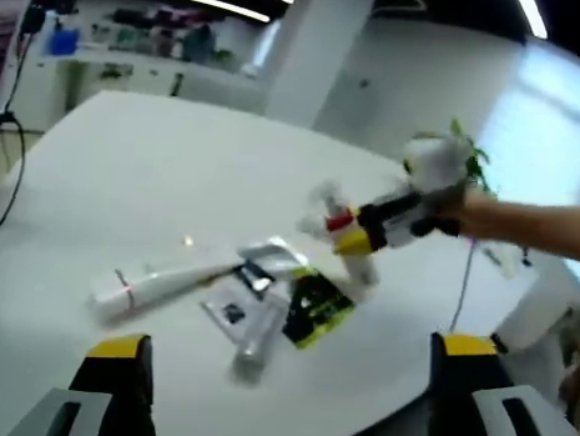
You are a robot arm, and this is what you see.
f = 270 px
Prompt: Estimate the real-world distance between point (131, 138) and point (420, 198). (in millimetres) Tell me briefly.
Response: The estimated distance from point (420, 198) to point (131, 138) is 590 mm.

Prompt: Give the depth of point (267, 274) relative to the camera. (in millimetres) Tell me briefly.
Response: Looking through the camera, point (267, 274) is about 335 mm away.

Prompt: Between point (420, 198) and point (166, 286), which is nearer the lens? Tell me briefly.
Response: Depth-wise, of point (166, 286) and point (420, 198), the nearer is point (166, 286).

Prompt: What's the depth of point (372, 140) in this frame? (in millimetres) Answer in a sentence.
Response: The distance between the camera and point (372, 140) comes out to 2905 mm.

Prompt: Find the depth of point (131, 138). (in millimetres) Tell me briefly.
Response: Point (131, 138) appears at a camera distance of 513 mm.

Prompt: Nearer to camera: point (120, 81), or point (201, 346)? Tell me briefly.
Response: Depth-wise, of point (120, 81) and point (201, 346), the nearer is point (201, 346).

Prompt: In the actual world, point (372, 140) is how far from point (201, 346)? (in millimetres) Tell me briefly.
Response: Point (372, 140) and point (201, 346) are 3059 mm apart.

